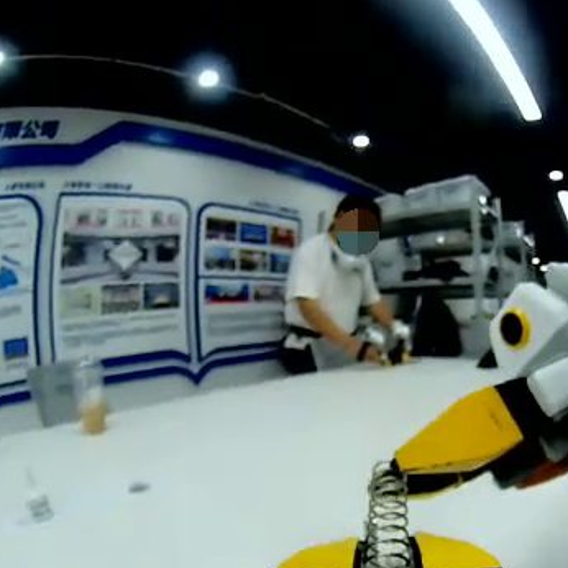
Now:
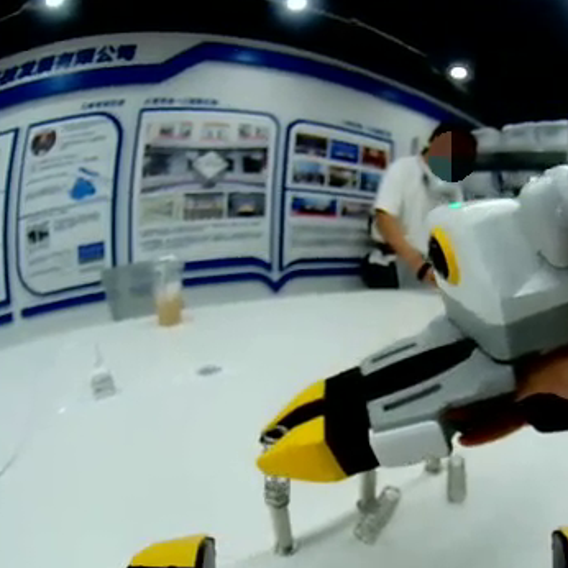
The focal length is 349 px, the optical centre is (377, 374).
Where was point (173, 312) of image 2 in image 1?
[97, 420]
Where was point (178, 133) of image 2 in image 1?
[94, 221]
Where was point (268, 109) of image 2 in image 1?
[179, 193]
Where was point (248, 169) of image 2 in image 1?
[162, 259]
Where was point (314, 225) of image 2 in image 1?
[228, 313]
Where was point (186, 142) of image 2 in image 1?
[102, 230]
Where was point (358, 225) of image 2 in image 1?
[271, 309]
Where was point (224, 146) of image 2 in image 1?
[138, 235]
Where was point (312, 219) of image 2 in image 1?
[226, 306]
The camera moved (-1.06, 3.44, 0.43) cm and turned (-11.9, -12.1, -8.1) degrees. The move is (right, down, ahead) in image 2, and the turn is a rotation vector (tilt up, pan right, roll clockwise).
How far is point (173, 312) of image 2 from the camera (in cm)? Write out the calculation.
Match in image 1: (97, 420)
Lens distortion: too large to triangulate
Depth by eye ≈ 74.8 cm
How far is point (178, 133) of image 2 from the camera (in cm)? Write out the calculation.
Match in image 1: (94, 221)
Lens distortion: too large to triangulate
Depth by eye ≈ 145.9 cm
